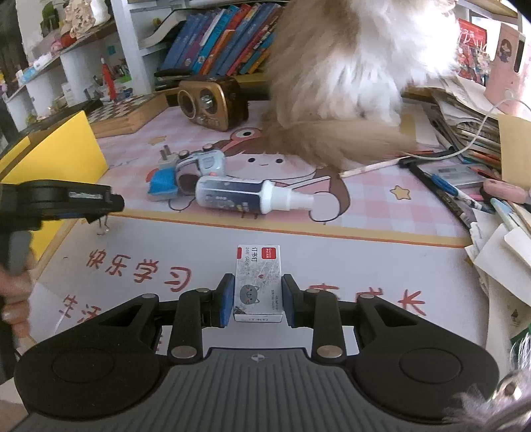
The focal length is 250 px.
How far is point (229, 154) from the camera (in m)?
0.337
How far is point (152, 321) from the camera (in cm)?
7.4
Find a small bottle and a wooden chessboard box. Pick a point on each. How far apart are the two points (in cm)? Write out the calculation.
Small bottle: pixel (262, 197), depth ≈ 22.5 cm
Wooden chessboard box: pixel (124, 117), depth ≈ 44.2 cm
Offset across the image ≈ 34.7 cm
Depth offset = 44.2 - 22.5 = 21.7 cm
Straight-line distance = sqrt(offset across the image^2 + depth offset^2) = sqrt(34.7^2 + 21.7^2) = 40.9 cm
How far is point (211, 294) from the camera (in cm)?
9.9
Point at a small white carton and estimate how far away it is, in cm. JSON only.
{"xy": [259, 285], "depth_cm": 13.2}
